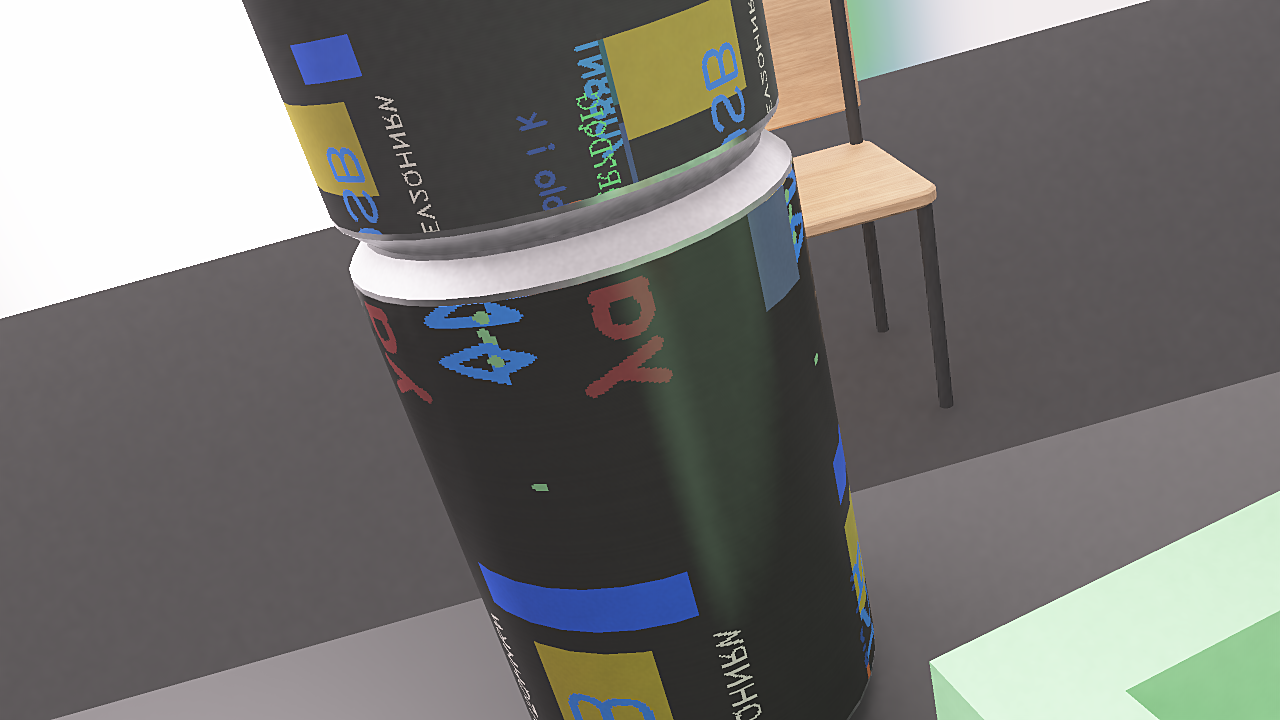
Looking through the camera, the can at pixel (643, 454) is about 13.6 centimetres away.
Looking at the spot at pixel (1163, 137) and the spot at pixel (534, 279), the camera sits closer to the spot at pixel (534, 279).
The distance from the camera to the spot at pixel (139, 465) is 258.6 centimetres.
